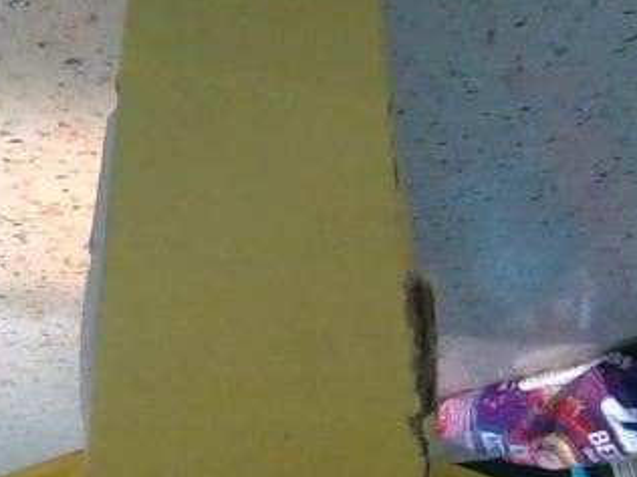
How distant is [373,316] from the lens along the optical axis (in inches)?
2.99

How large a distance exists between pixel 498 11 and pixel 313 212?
0.289ft

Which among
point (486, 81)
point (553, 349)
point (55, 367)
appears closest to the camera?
point (486, 81)

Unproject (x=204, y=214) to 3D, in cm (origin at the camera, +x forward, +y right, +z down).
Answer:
(8.0, -1.2, -0.3)

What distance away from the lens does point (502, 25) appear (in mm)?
154

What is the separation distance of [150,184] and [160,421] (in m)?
0.025

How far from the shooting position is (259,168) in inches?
3.22

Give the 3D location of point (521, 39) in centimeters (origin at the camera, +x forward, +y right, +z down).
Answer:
(16.0, 4.0, -4.0)

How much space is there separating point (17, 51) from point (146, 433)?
0.307ft

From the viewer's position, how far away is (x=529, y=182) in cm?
22.4

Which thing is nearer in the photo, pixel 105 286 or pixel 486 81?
pixel 105 286

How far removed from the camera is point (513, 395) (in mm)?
467

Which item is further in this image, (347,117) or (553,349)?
(553,349)

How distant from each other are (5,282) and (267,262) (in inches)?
7.30

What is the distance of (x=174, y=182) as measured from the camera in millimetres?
81

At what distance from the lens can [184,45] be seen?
0.088m

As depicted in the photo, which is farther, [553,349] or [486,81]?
[553,349]

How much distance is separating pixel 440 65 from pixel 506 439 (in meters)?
0.359

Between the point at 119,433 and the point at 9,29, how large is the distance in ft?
0.294

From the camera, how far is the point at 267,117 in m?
0.084

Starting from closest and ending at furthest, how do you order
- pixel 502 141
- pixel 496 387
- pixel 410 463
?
pixel 410 463
pixel 502 141
pixel 496 387

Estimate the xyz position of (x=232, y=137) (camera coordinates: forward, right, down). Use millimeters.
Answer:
(83, -9, -11)

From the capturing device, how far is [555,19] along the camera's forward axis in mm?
156
